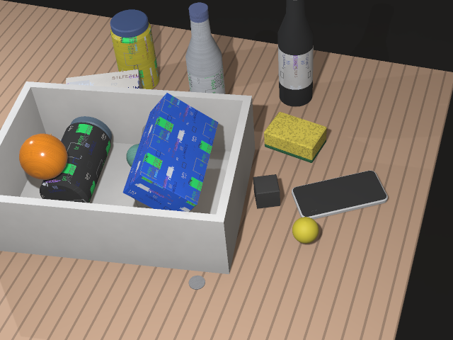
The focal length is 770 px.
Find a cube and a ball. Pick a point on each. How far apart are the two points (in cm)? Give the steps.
Cube: pixel (267, 191), depth ≈ 119.4 cm
Ball: pixel (305, 229), depth ≈ 114.0 cm
Difference in the image plane ≈ 7.6 cm
Depth difference = 119.4 - 114.0 = 5.4 cm
Distance = √(difference in the image plane² + depth difference²) = √(7.6² + 5.4²) = 9.3 cm
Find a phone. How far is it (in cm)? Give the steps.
Pixel: (339, 195)
Edges: (296, 204), (382, 185)
Apparent size = √((382 - 296)² + (204 - 185)²) = 88 px
Actual size ≈ 14.1 cm
Depth = focal length · actual size / apparent size = 770 · 14.1 / 88 = 123.4 cm
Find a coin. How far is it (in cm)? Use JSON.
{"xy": [197, 282], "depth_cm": 112.9}
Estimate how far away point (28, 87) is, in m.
1.276
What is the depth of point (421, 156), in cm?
127.3
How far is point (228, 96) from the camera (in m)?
1.227
